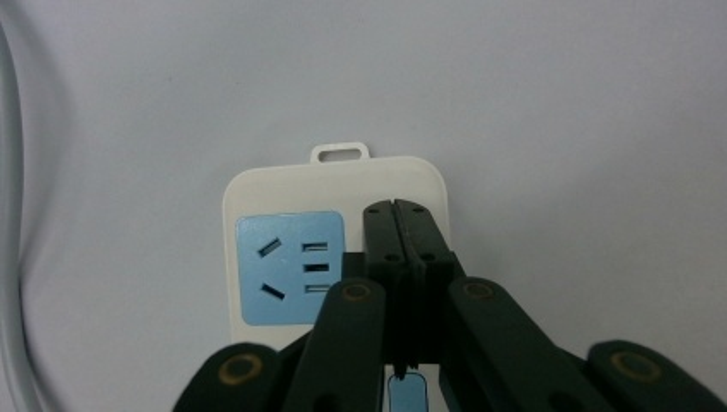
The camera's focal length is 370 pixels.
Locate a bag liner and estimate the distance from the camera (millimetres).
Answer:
not found
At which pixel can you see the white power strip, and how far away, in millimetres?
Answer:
(x=335, y=244), 113 millimeters
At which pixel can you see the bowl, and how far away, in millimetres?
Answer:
not in frame
